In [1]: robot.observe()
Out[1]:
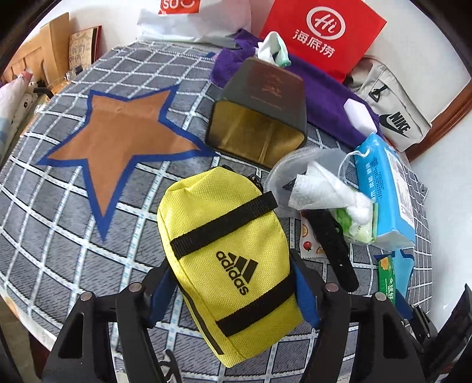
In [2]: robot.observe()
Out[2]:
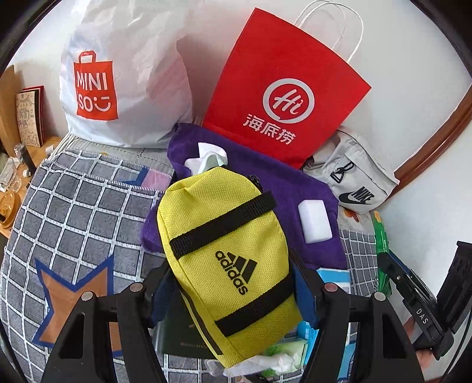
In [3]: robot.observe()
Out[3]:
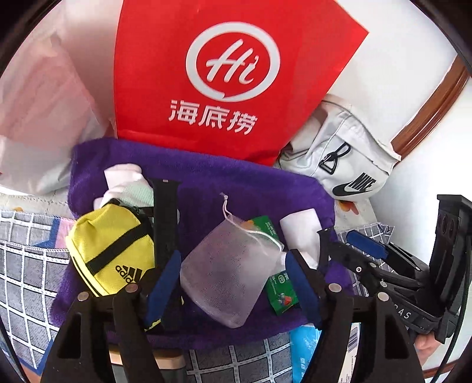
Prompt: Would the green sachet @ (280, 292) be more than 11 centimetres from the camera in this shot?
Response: yes

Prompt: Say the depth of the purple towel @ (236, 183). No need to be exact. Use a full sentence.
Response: The camera sees the purple towel @ (236, 183) at a depth of 25 centimetres.

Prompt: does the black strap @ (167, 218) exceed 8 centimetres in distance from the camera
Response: yes

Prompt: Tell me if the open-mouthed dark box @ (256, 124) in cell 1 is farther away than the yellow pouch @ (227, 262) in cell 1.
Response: yes

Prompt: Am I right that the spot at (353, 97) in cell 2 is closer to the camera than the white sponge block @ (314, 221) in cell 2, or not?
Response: yes

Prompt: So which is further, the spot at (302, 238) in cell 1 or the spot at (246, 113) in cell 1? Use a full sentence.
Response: When the spot at (302, 238) in cell 1 and the spot at (246, 113) in cell 1 are compared by camera distance, the farther is the spot at (302, 238) in cell 1.

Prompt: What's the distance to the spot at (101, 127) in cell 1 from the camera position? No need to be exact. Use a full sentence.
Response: The distance between the lens and the spot at (101, 127) in cell 1 is 14 centimetres.

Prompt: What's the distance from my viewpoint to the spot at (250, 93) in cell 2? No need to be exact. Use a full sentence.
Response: The distance between the camera and the spot at (250, 93) in cell 2 comes out to 24 centimetres.

